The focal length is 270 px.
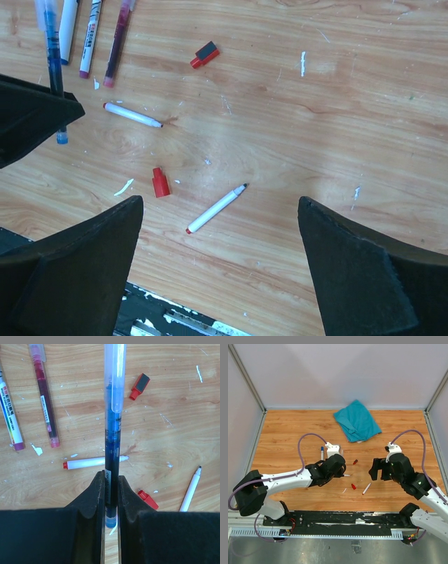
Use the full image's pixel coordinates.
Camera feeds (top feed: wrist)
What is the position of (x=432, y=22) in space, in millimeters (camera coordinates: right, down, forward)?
(197, -135, 253)

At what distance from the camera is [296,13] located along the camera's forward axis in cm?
28.4

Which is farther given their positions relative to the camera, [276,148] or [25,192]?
[25,192]

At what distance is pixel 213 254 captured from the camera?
304 mm

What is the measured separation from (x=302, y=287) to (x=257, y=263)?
5.1cm

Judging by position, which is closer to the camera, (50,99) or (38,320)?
(38,320)

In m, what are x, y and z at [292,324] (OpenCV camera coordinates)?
(0.074, 0.165, 0.282)

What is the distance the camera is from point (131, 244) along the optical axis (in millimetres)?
133

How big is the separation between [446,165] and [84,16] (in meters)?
0.444

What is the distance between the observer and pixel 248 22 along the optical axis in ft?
0.974

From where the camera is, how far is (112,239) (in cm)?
10.9

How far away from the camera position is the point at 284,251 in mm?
285

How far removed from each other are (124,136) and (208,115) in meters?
0.111

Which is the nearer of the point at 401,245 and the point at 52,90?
the point at 401,245

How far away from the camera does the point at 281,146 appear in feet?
0.941

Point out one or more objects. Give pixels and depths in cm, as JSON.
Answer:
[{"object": "red pen cap", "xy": [161, 182], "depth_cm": 31.0}]

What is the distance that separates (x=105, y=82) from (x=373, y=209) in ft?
1.096

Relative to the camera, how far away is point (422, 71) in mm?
255
